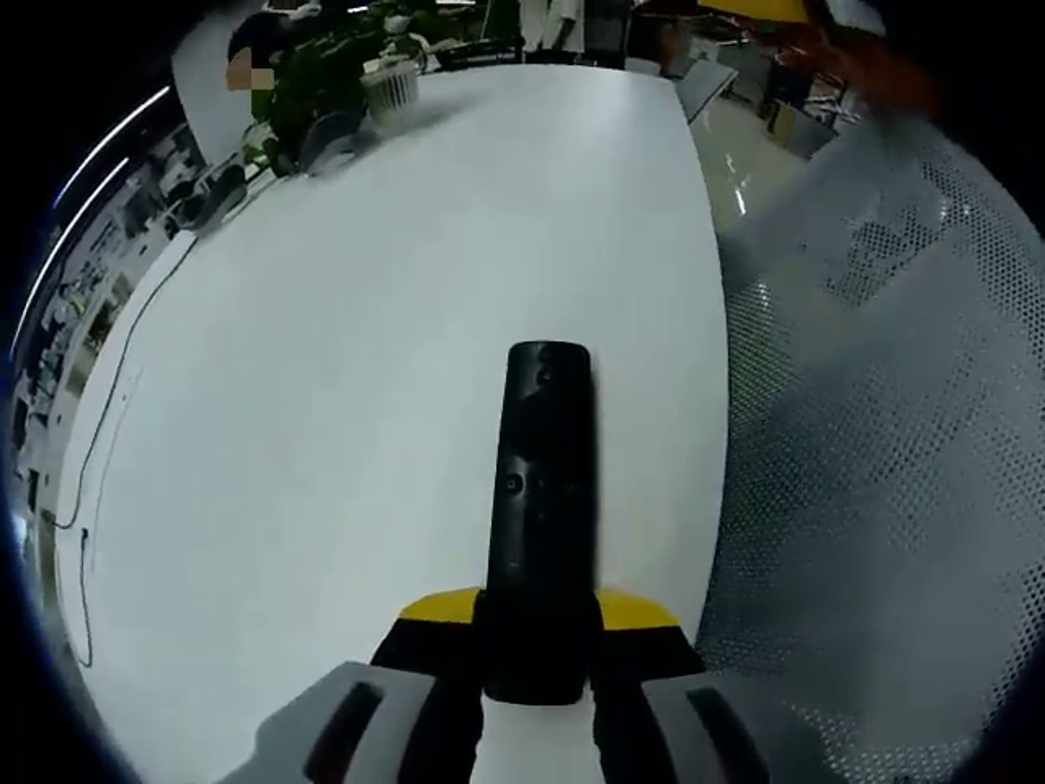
> Give me the range from the camera to the long black remote near (539, 611). Answer in metres. Round it.
0.10 m.
> Check whether the long black remote near (539, 611) measures more than 0.07 m from side to side.
Nope.
